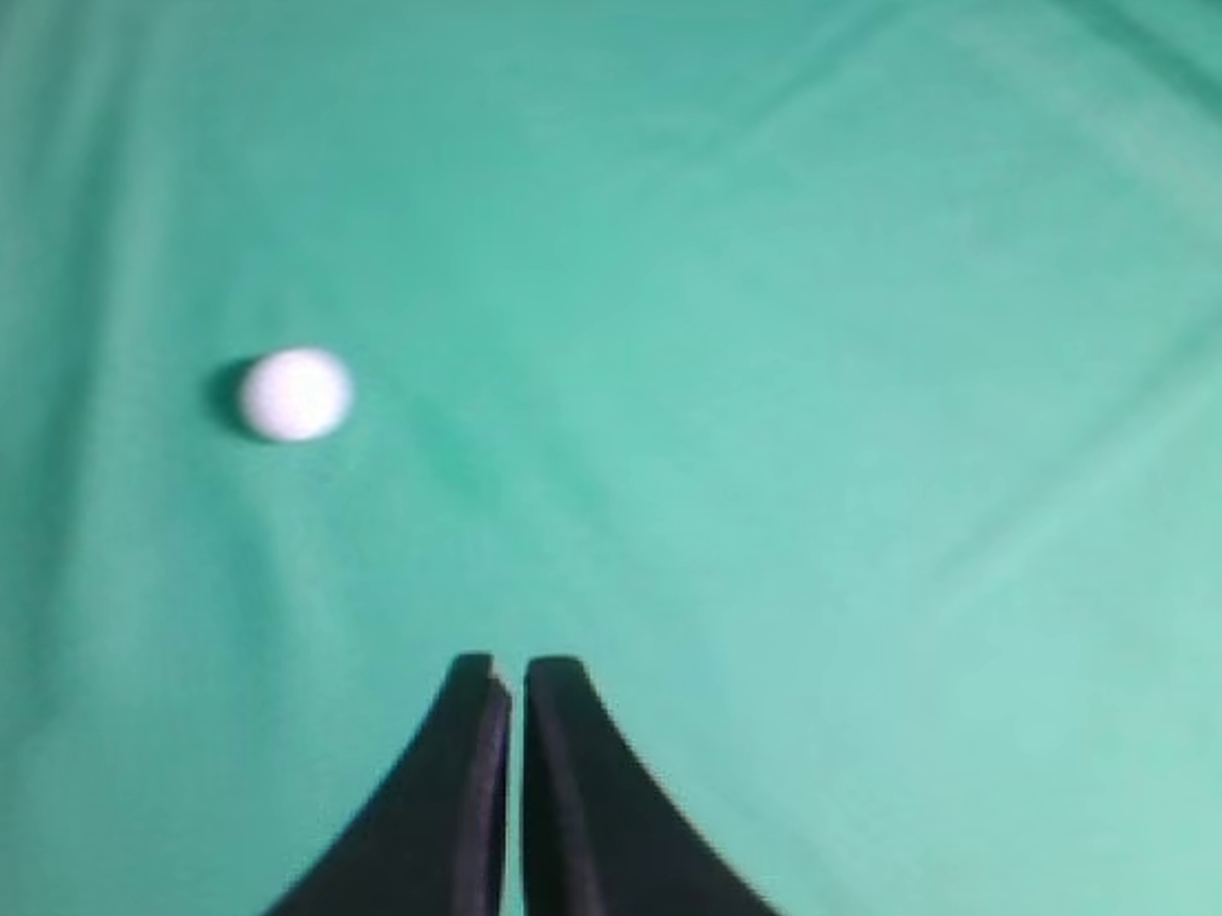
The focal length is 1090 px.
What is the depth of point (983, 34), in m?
0.55
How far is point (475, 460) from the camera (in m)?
0.49
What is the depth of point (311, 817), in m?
0.42
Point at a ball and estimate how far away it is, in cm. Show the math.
Pixel: (298, 391)
Endpoints: (240, 394), (353, 394)
Apparent size = 353 − 240 = 113 px
Real size ≈ 5.0 cm
Distance from the camera = focal length × real size / apparent size = 1090 × 5.0 / 113 = 48.2 cm
